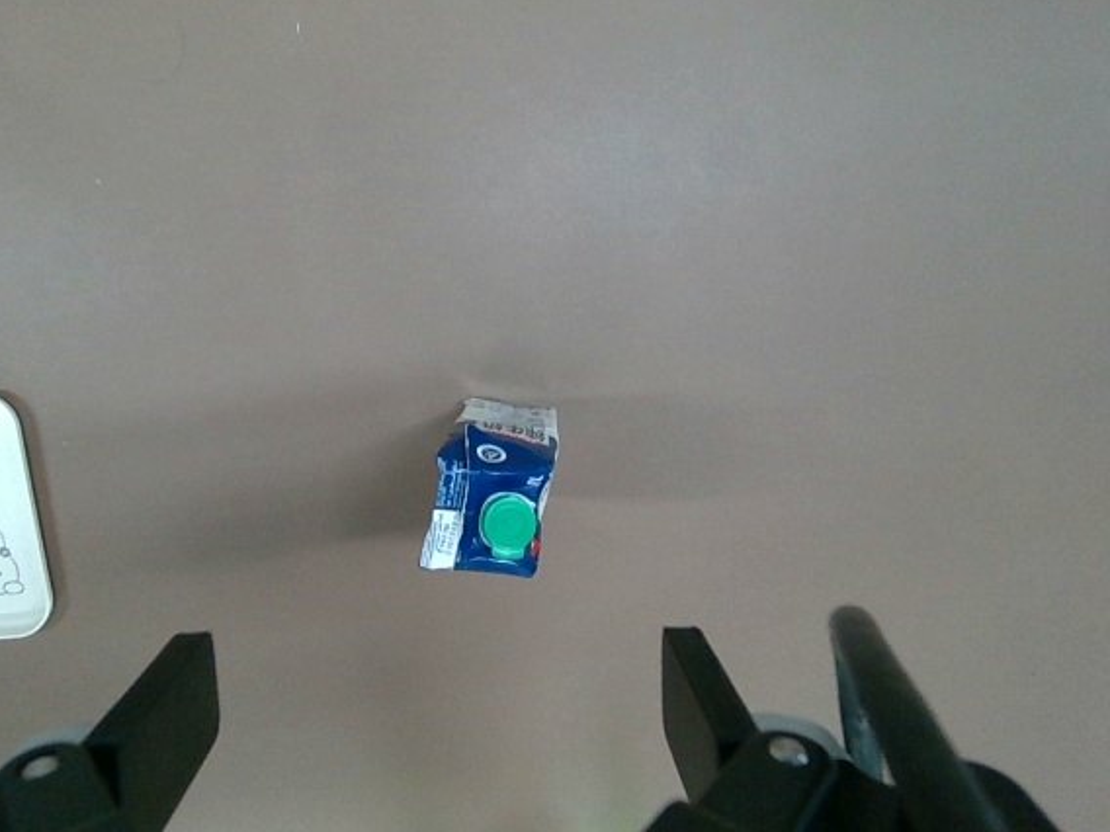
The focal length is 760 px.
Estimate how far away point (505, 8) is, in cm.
58.4
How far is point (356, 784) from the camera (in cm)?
68.3
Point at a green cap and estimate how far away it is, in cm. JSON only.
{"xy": [509, 514], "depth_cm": 42.8}
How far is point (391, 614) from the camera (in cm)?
65.8
